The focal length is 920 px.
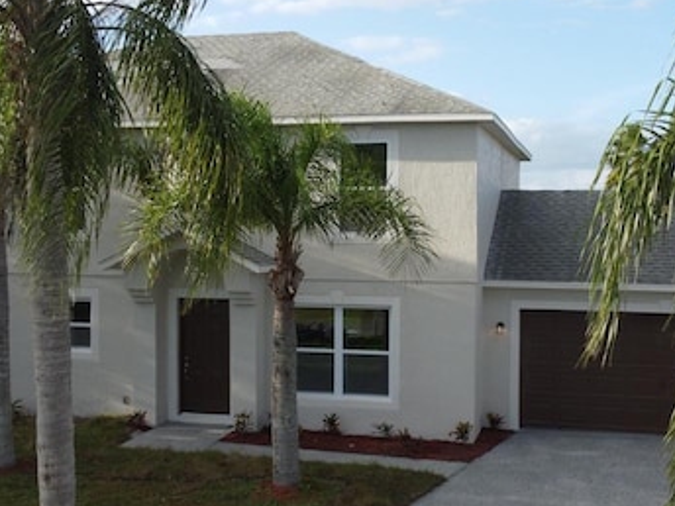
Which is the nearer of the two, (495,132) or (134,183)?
(134,183)

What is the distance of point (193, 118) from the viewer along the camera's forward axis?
745 centimetres

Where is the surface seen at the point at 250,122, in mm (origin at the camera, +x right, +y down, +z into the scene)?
(-983, -1474, 10503)

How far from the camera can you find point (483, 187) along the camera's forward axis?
1579 centimetres

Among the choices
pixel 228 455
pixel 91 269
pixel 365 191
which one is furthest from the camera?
pixel 91 269

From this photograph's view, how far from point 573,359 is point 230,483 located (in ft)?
22.2

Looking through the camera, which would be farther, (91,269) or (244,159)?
(91,269)

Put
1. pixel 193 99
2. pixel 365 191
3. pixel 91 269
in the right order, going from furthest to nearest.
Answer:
pixel 91 269
pixel 365 191
pixel 193 99

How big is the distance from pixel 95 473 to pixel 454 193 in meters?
7.01

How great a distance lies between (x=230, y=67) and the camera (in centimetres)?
1778

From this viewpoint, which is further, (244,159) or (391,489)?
(391,489)

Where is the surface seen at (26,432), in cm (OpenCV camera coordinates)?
(-519, 300, 1561)

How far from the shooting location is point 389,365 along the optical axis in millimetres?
15470

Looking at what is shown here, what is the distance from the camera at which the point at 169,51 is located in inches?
282

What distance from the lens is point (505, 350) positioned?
1607 cm

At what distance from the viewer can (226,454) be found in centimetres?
1398

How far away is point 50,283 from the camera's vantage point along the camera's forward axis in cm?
723

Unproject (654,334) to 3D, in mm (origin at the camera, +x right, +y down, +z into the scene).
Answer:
(5439, 1397, 15637)

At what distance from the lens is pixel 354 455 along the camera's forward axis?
1403 cm

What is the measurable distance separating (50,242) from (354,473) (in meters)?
6.84

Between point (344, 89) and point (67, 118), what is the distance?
9.65m

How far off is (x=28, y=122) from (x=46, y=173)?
0.48m

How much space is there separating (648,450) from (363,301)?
520cm
